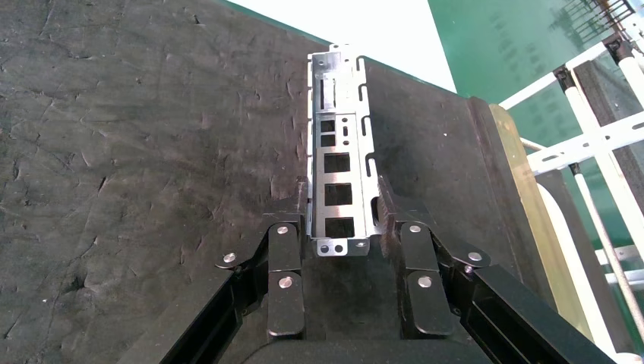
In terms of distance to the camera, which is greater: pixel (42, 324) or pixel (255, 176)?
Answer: pixel (255, 176)
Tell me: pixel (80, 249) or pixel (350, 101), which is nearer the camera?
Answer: pixel (80, 249)
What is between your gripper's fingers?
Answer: A silver metal bracket with cutouts.
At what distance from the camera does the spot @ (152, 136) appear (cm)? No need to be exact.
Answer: 15 centimetres
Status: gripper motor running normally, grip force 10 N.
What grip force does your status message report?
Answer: The reported grip force is 10 N.
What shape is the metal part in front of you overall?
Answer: It is long, narrow and roughly rectangular.
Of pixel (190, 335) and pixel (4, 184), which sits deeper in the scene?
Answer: pixel (4, 184)
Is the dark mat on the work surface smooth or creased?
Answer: The dark mat is creased and scuffed.
